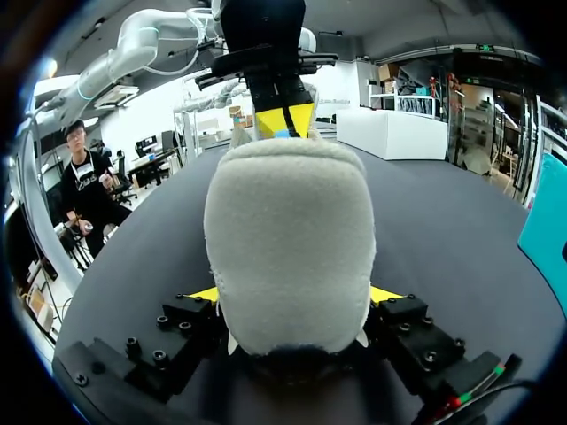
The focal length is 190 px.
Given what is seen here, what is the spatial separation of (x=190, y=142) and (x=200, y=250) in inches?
82.00

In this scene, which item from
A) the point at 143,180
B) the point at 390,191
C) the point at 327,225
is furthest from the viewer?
the point at 143,180

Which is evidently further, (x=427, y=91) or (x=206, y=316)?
(x=427, y=91)

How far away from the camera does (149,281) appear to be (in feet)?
0.502

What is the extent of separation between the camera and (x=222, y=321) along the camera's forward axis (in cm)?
7.9

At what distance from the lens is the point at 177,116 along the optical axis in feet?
4.961

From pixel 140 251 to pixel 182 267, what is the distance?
0.105 meters

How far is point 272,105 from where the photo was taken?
0.120 meters

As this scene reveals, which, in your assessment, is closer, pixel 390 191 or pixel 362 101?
pixel 390 191

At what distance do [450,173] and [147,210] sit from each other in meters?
0.787

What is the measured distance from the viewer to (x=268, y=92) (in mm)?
122

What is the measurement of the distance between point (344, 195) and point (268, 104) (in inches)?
4.26

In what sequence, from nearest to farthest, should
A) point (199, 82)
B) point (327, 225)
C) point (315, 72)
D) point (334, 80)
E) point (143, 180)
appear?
1. point (327, 225)
2. point (199, 82)
3. point (315, 72)
4. point (143, 180)
5. point (334, 80)

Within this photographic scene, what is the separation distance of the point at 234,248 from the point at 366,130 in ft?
1.966

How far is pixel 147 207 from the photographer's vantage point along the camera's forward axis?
13.15 inches

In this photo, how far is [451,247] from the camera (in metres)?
0.161

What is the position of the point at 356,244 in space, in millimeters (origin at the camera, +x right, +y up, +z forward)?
(20, -9, 59)

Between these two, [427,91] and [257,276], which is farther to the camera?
[427,91]

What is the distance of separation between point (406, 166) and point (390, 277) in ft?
1.286

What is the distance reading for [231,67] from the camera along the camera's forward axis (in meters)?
0.115

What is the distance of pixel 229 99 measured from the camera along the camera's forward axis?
1482 millimetres

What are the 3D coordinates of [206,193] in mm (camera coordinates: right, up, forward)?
(-185, 51, 353)

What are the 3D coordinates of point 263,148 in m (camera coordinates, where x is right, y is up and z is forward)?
(-0.011, 0.023, 0.057)
